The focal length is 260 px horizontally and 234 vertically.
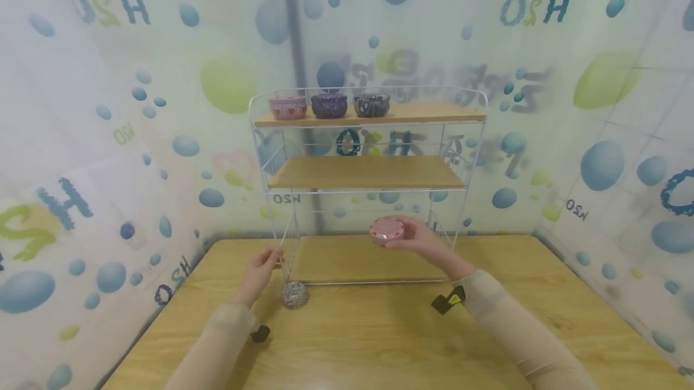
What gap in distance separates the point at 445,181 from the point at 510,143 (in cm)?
29.4

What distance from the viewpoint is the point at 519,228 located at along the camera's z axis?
777 mm

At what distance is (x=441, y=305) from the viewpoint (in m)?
0.44

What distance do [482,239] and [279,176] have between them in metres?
0.64

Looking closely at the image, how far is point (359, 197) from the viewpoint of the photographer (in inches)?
30.62

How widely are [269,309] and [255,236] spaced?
291 mm

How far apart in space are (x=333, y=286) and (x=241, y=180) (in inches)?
15.84

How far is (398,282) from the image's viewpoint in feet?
2.05

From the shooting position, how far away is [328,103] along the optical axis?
412mm

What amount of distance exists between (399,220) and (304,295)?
0.29m

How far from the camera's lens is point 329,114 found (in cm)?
42.1

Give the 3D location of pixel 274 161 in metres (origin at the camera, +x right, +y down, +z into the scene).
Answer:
(-0.195, -0.091, 0.644)

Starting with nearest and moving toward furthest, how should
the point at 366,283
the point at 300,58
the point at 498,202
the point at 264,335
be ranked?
1. the point at 264,335
2. the point at 300,58
3. the point at 366,283
4. the point at 498,202

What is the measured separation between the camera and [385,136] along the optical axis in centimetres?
66.2

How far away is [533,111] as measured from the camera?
0.63 metres

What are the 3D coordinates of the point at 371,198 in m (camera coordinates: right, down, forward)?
(0.058, 0.012, 0.771)

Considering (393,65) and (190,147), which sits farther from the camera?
(190,147)

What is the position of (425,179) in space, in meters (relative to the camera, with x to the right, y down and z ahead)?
(0.147, -0.034, 0.522)

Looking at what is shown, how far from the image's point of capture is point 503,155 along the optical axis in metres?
0.68

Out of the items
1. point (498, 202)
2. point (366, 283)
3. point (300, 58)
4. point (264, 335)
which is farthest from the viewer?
point (498, 202)

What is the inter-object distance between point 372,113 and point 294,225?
0.47 m

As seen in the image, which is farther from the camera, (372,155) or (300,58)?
(372,155)

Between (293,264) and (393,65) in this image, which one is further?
(293,264)
